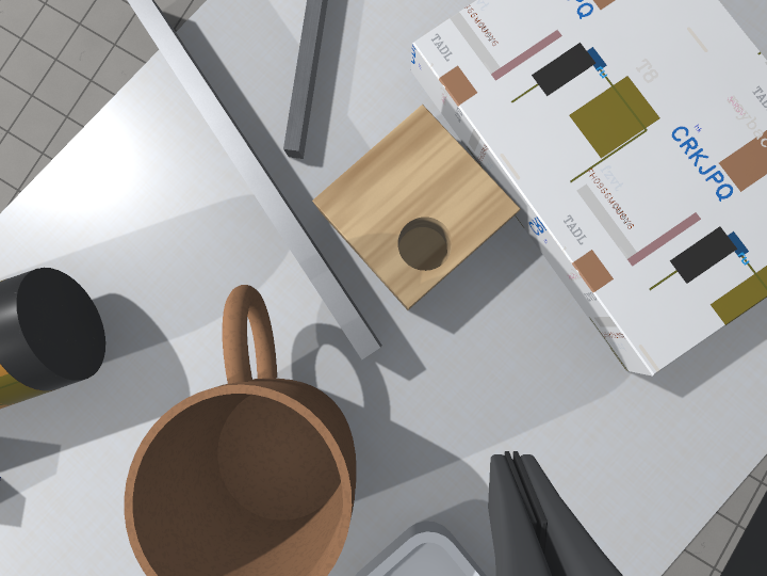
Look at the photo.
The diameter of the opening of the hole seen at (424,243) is 26 mm.
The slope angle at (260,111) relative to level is 0 degrees.
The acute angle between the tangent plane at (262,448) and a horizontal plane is 0 degrees.
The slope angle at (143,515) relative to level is 89 degrees.
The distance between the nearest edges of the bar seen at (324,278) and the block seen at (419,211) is 12 mm.
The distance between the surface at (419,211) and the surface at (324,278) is 57 mm.
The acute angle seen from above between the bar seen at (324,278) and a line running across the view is 56 degrees.
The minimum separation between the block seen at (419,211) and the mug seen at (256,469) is 48 mm.
